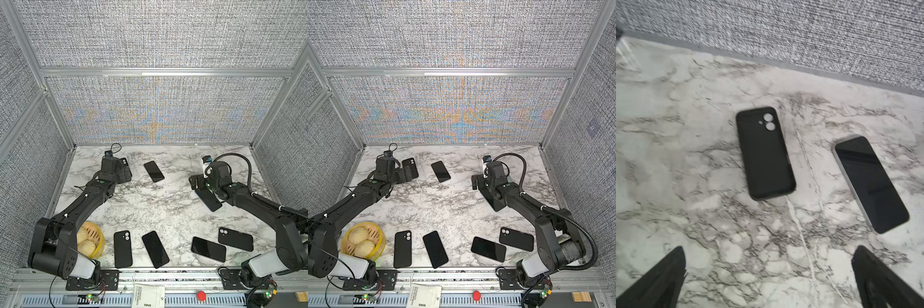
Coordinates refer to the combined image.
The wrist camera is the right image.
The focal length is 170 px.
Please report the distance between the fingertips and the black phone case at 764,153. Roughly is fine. Approx. 197 mm
